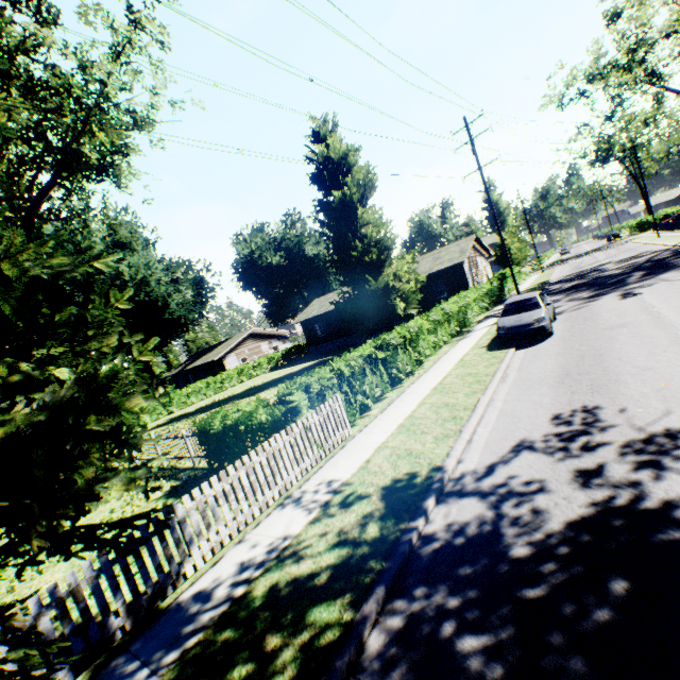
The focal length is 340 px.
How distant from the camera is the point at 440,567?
4.28m

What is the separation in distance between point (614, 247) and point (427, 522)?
6216 centimetres

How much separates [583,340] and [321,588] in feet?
37.2

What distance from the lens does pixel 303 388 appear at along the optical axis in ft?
30.2

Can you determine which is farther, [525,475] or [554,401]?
[554,401]

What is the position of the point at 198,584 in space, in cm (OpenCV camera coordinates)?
(-226, 389, 541)

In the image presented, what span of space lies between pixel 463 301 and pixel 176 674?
21.7 m

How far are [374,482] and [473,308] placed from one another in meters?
19.9

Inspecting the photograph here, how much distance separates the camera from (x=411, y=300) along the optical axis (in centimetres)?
2803

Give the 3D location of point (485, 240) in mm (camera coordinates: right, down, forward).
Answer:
(33219, -22754, 77875)

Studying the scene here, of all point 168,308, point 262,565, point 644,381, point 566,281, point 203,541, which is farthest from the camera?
point 168,308

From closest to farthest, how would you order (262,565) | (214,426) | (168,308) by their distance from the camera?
1. (262,565)
2. (214,426)
3. (168,308)

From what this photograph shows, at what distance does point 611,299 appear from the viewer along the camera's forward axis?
53.1 ft

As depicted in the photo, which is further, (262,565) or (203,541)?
(203,541)

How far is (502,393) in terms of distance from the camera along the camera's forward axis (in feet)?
30.3

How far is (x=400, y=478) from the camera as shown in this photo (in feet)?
21.3

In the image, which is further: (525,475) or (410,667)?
(525,475)

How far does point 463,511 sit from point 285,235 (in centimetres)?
5434

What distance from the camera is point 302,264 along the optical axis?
5328cm

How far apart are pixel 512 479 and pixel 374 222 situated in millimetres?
27317

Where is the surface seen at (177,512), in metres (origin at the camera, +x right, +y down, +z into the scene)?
(-2.78, 2.96, 5.84)

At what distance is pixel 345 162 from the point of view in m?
28.9

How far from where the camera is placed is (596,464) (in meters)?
5.16
